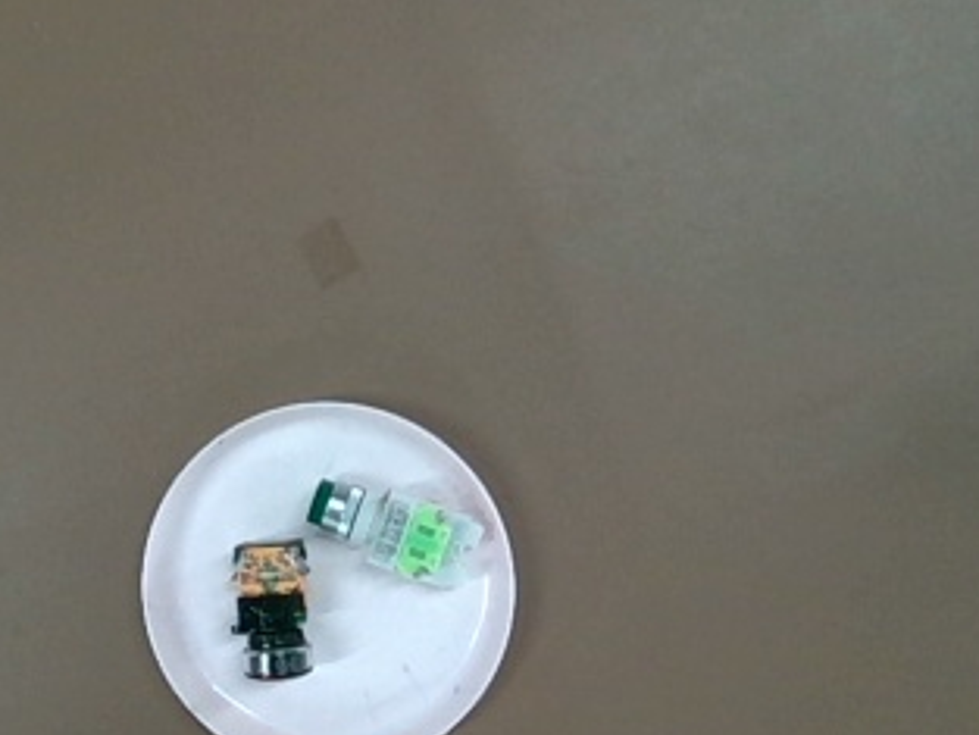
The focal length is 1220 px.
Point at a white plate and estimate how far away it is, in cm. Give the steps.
Location: (408, 655)
Edge pixels: (142, 588), (514, 588)
Size in pixels = 514 - 142 = 372 px
Real size ≈ 18.4 cm
Depth = focal length · real size / size in pixels = 1220 · 18.4 / 372 = 60.3 cm
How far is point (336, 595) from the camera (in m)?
0.603
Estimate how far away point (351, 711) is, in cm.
60.2
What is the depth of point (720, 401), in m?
0.590
